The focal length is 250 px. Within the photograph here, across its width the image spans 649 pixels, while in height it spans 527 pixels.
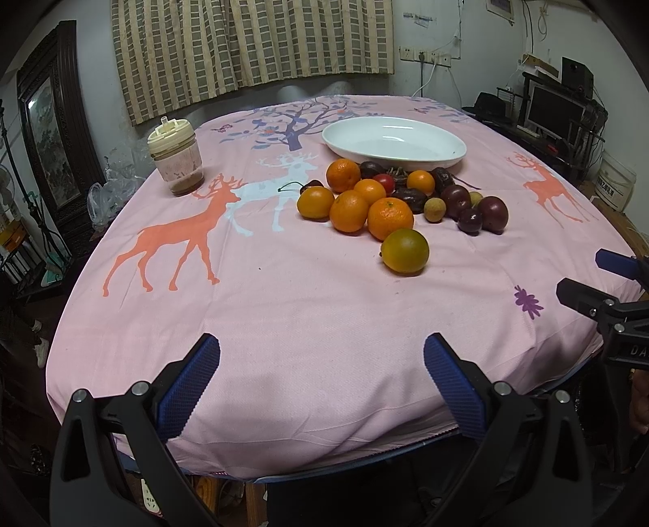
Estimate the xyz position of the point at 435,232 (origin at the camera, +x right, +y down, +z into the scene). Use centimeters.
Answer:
(12.0, -3.6, 24.0)

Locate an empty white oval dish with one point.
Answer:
[394, 142]

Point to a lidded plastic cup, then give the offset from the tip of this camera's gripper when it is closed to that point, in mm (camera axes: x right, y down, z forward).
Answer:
(175, 162), offset (-227, -198, 188)

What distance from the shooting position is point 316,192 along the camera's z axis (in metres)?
0.26

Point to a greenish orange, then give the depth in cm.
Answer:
(405,250), 19.0 cm

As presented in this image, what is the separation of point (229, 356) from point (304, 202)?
171 mm

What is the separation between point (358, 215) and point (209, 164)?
1.189 feet

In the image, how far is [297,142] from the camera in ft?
1.51

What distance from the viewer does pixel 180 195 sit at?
0.36 metres

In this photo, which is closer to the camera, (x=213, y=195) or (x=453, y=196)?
(x=453, y=196)

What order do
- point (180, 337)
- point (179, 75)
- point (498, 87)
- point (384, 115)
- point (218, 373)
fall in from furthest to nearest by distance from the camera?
1. point (498, 87)
2. point (179, 75)
3. point (384, 115)
4. point (180, 337)
5. point (218, 373)

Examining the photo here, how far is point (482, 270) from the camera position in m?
0.18

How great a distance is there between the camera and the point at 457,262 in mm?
205

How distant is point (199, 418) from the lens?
12.9 cm

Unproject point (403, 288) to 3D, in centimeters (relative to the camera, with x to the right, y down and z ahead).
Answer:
(6.5, 1.7, 18.9)

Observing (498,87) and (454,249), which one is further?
(498,87)

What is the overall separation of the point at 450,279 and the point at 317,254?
121mm

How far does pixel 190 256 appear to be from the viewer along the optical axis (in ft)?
0.82

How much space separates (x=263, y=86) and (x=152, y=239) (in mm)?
1160

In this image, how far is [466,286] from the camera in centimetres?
17.5
